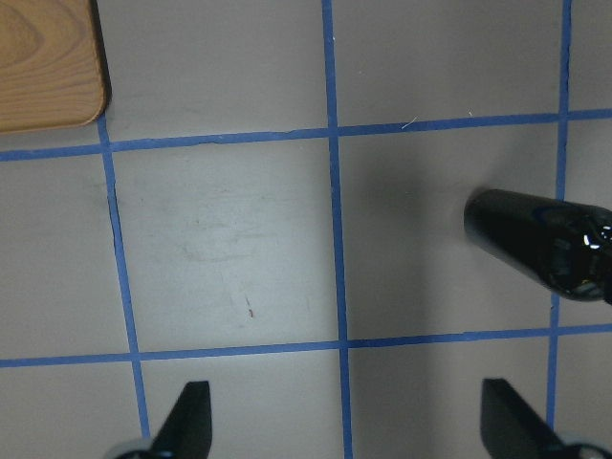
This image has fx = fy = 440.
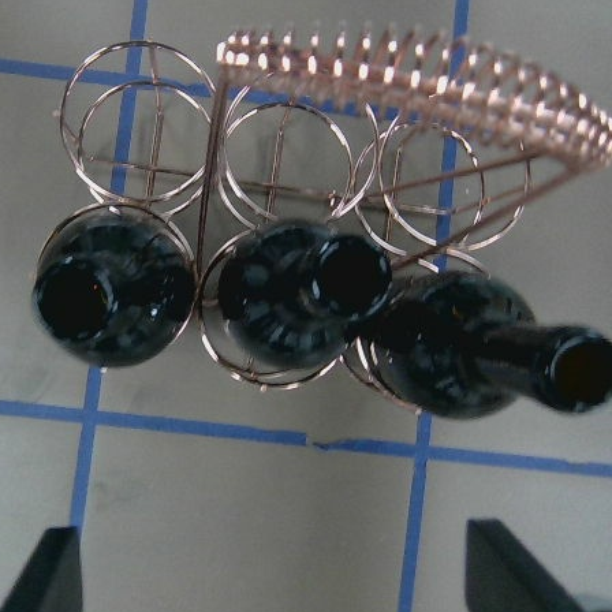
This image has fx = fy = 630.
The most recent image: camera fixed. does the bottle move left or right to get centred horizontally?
right
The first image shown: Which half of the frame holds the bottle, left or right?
right
